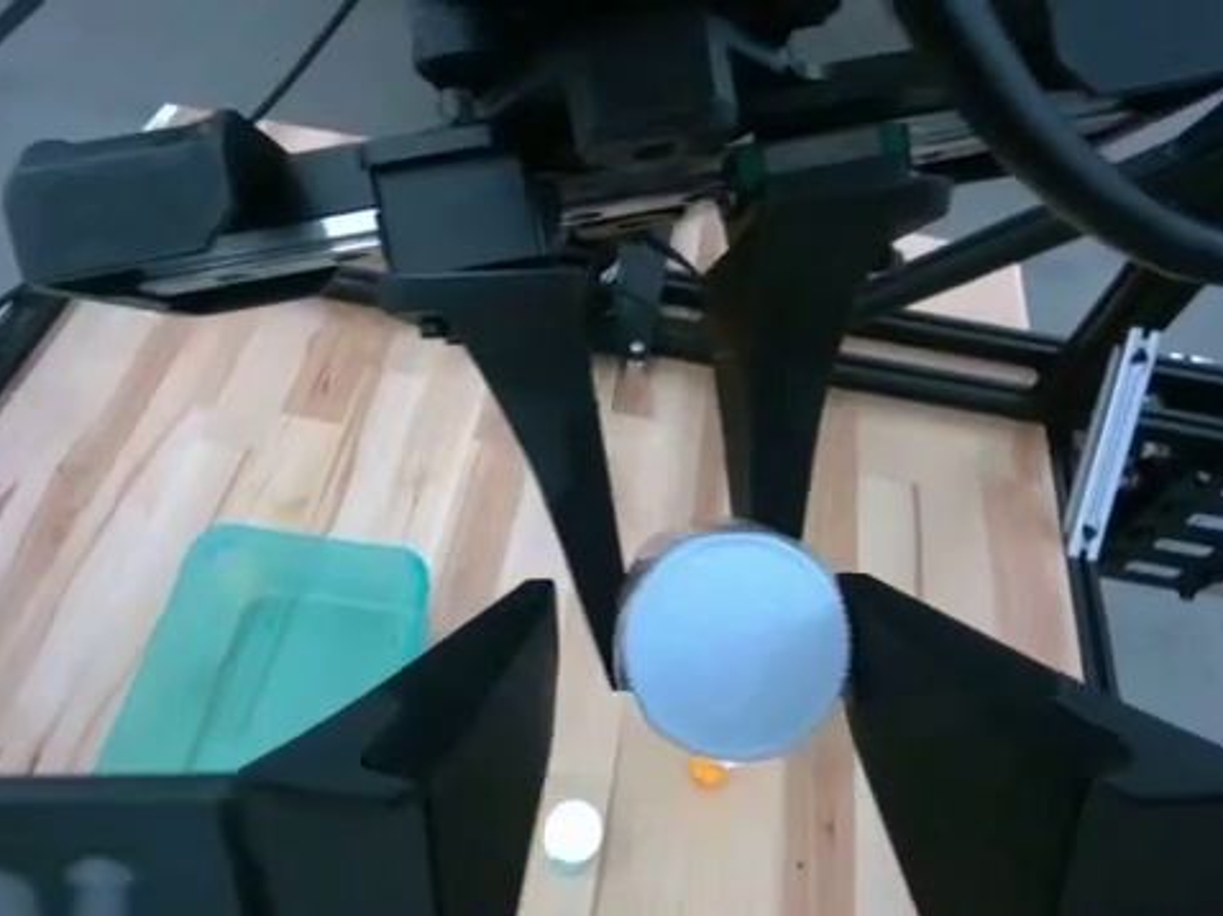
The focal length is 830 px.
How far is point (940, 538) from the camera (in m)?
0.56
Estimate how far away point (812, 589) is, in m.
0.10
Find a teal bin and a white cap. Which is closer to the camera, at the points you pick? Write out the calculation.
Teal bin: pixel (290, 628), depth ≈ 48.4 cm
White cap: pixel (735, 630), depth ≈ 9.6 cm
Comparison: 9.6 < 48.4
Closer to the camera: white cap
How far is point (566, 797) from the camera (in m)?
0.45
